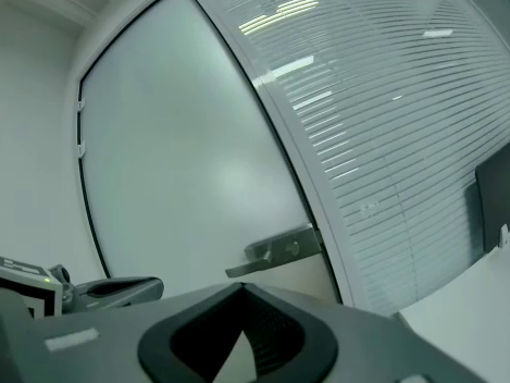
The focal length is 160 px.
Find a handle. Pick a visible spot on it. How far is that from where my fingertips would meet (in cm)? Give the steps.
Where the fingertips would meet: at (232, 281), depth ≈ 10.7 cm
Handle: at (280, 250), depth ≈ 35.8 cm
Forward = object depth - fingertip depth = 35.8 - 10.7 = 25.1 cm
Right of the fingertips ≈ 9.1 cm
Down from the fingertips ≈ 5.1 cm
Total distance = √(forward² + right² + down²) = √(25.1² + 9.1² + 5.1²) = 27.2 cm
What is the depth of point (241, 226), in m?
0.397
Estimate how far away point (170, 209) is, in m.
0.457
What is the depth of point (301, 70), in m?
0.322
